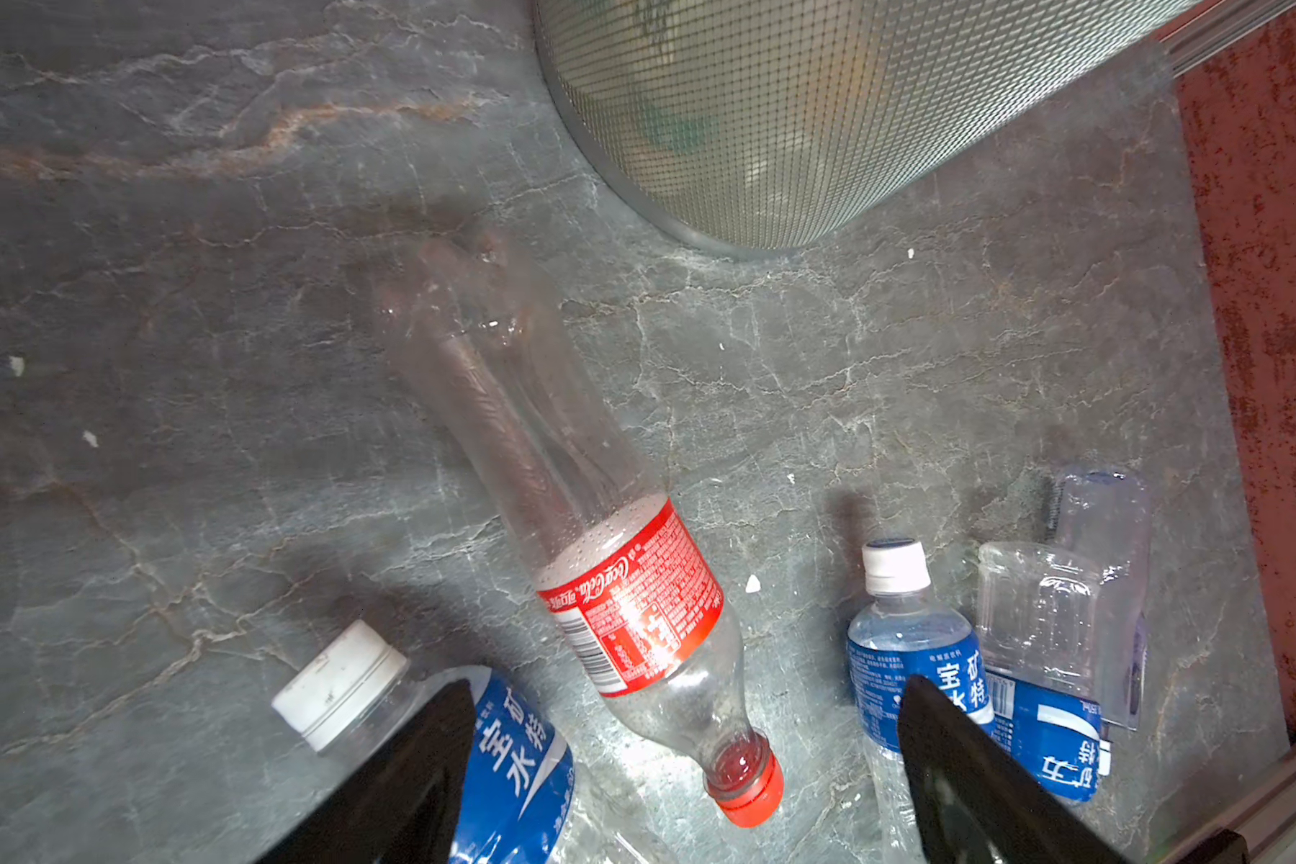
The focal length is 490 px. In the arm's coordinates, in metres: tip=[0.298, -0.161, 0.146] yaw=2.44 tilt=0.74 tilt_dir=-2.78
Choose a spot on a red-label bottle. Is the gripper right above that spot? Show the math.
Red-label bottle: at (628, 598)
Spot straight below the gripper: (584, 623)
Gap right in the picture ≈ 0.014 m
Gap up in the picture ≈ 0.009 m
Picture right, in the arm's axes = (cos(yaw), sin(yaw)) = (cos(2.44), sin(2.44)) = (-0.764, 0.645)
Picture up, in the arm's axes = (-sin(yaw), cos(yaw)) = (-0.645, -0.764)
Move = gap right · picture right + gap up · picture up = 0.014 · (-0.764, 0.645) + 0.009 · (-0.645, -0.764) = (-0.017, 0.002) m
New position = tip + move = (0.298, -0.161) + (-0.017, 0.002) = (0.281, -0.159) m
Distance to move = √((-0.017)² + 0.002²) = 0.017 m
Lined up (within 0.02 m)? 0.017 < 0.02, so yes
